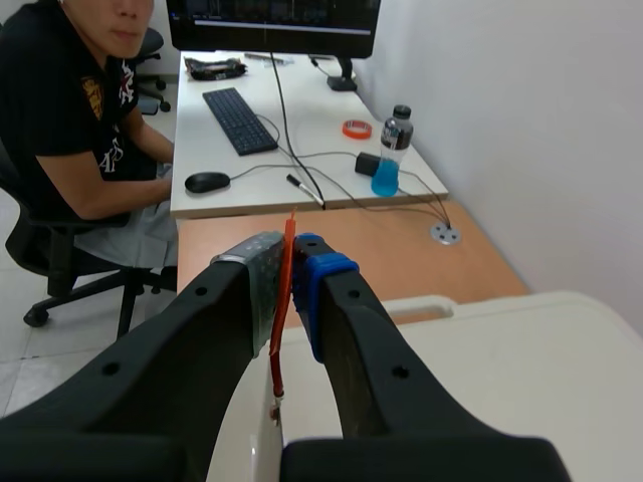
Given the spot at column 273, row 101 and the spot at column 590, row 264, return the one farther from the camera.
spot at column 273, row 101

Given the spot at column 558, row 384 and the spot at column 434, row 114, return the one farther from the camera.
spot at column 434, row 114

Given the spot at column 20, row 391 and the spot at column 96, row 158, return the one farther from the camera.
spot at column 20, row 391

